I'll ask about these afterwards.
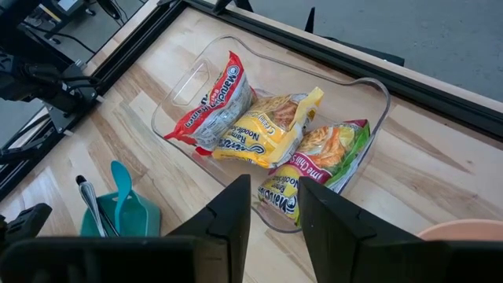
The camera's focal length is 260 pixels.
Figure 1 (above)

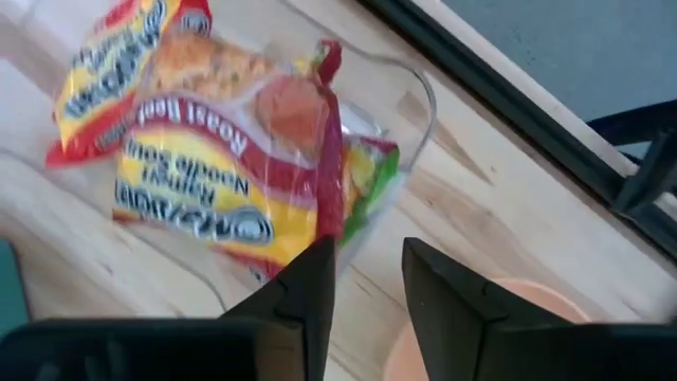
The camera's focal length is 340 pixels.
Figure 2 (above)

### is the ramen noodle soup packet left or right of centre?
left

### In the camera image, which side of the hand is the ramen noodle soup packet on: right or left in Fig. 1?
right

